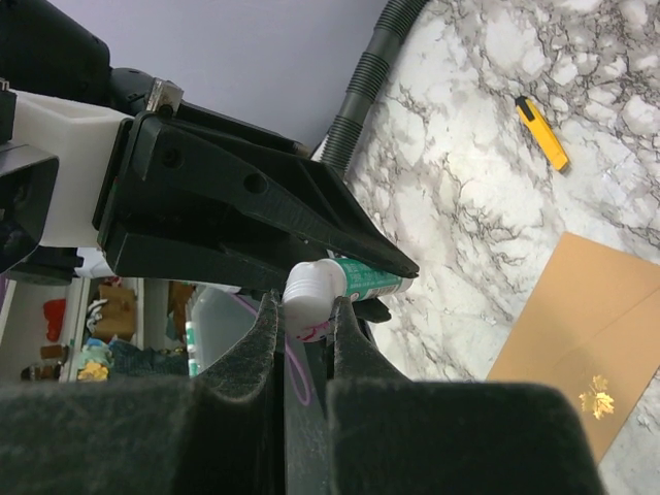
**Question:** The yellow cutter at (541, 134) — depth? I need it in metres.
**Answer:** 0.396

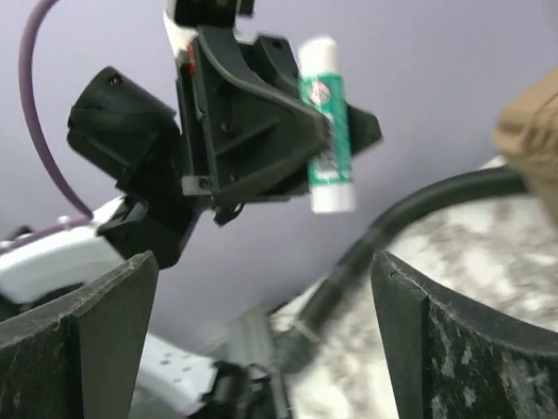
**Question:** The green glue stick at (339, 149) — depth? I need it in metres.
**Answer:** 0.180

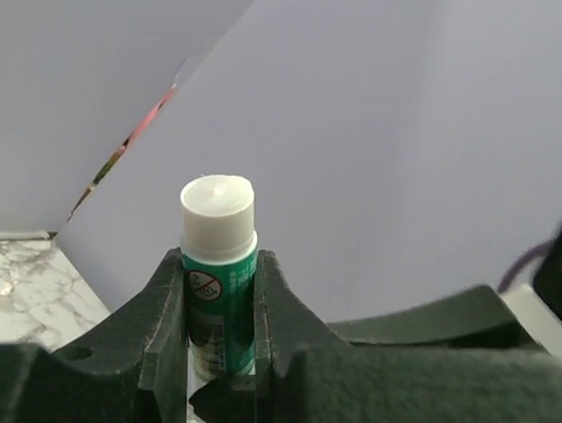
**Question:** The surface at (555, 47) — depth? I need it in metres.
**Answer:** 0.751

